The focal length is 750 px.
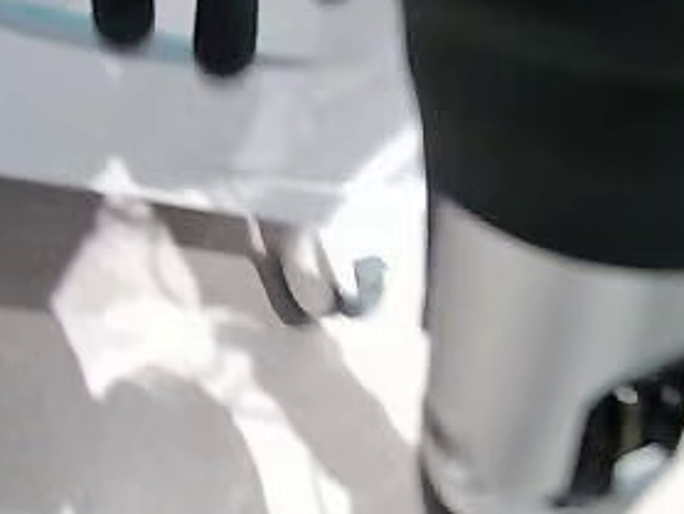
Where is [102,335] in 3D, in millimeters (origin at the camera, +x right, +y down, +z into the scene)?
(-198, 67, 607)

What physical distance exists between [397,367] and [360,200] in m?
0.280

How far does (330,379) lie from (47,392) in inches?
9.72

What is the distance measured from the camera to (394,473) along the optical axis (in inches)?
26.67

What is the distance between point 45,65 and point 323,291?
310 mm

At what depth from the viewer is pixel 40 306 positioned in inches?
23.34

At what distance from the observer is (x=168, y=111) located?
15.15 inches

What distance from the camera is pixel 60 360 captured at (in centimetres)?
58.2

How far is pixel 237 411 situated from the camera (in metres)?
0.635

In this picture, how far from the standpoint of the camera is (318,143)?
16.66 inches

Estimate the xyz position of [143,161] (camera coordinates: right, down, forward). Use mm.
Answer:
(-115, -56, 427)

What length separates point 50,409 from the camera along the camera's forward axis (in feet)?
1.853

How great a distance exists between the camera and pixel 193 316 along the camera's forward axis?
2.139ft

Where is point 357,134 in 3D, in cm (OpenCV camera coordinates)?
(0.8, -6.7, 41.6)

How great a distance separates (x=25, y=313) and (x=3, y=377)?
55 millimetres

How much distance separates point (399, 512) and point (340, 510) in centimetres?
5.3

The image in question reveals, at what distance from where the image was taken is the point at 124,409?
1.941 feet
